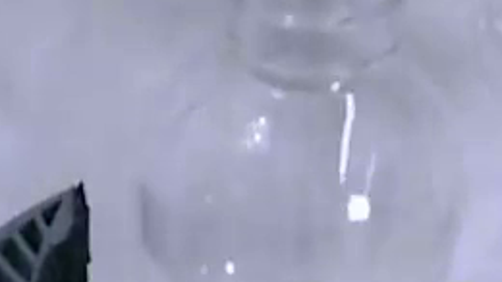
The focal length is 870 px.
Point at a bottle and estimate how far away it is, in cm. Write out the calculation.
Position in the image: (298, 205)
Edges: (143, 228), (450, 228)
Apparent size = 450 - 143 = 307 px
Real size ~ 5.1 cm
Depth = focal length * real size / apparent size = 870 * 5.1 / 307 = 14.5 cm
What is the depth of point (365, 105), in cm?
13.3
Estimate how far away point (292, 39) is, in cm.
12.7
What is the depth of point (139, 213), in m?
0.146
